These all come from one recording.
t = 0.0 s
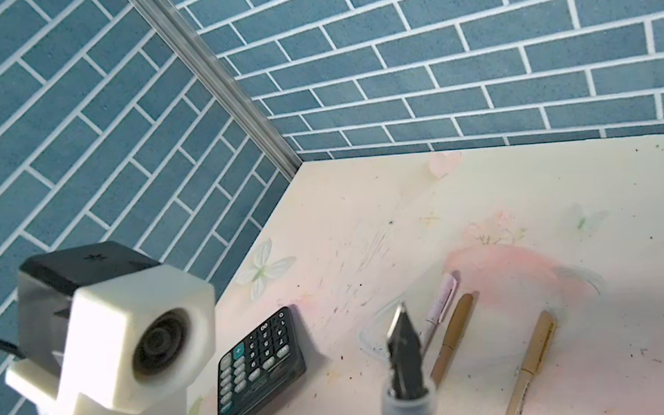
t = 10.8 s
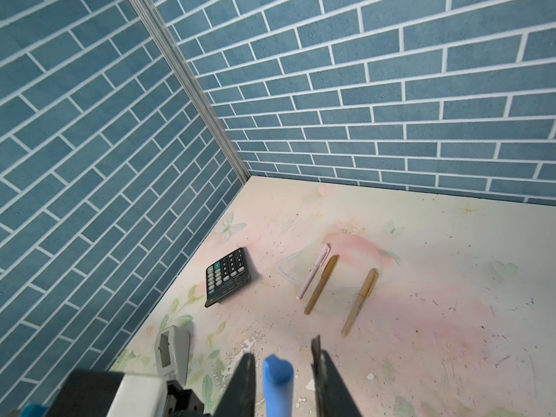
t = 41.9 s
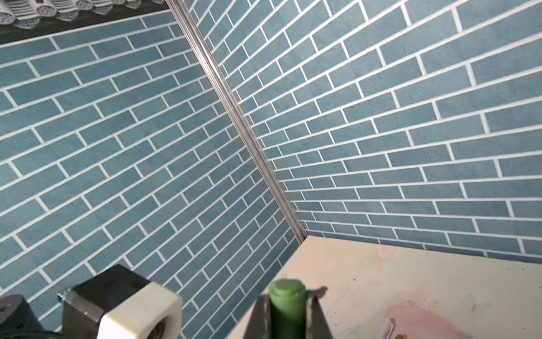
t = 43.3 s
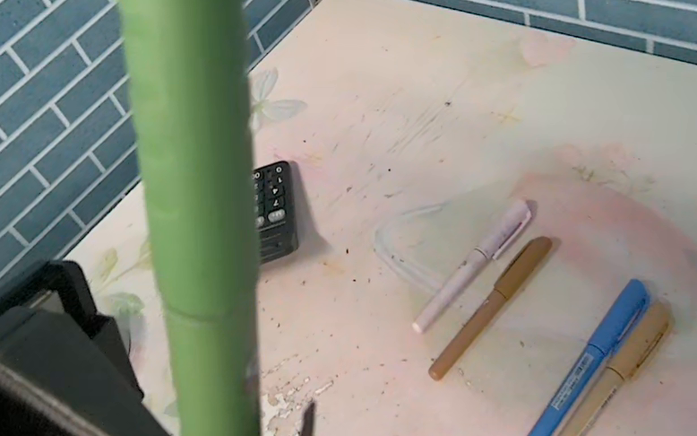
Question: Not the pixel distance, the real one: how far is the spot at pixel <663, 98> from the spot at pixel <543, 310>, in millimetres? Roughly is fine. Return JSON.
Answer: {"estimate_mm": 221}

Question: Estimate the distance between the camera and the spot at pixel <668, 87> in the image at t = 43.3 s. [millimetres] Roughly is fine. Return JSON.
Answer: {"estimate_mm": 586}

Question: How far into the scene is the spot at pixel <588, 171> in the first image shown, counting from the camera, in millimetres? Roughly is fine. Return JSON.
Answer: {"estimate_mm": 493}

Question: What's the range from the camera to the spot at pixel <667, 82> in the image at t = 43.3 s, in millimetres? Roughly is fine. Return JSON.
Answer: {"estimate_mm": 590}

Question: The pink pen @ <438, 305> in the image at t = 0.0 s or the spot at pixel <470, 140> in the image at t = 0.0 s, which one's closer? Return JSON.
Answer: {"estimate": "pink pen @ <438, 305> in the image at t = 0.0 s"}

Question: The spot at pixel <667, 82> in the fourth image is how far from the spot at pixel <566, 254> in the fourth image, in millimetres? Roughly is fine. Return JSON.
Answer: {"estimate_mm": 190}

